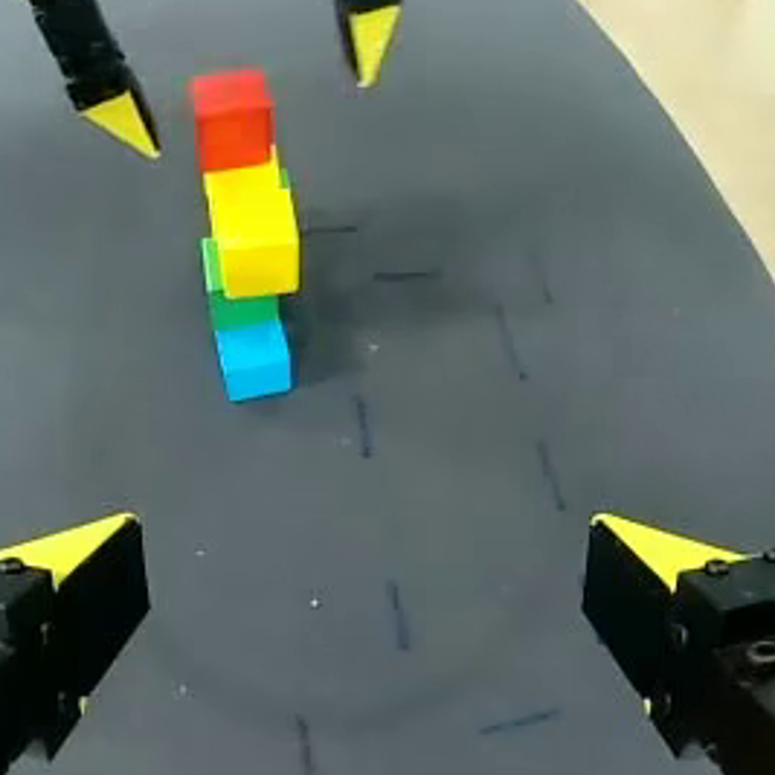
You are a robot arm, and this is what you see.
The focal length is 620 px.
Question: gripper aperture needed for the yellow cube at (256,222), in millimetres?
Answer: Close to 32 mm.

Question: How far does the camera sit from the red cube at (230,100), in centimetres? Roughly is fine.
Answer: Maybe 23 cm.

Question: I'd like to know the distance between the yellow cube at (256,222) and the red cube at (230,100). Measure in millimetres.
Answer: 52 mm

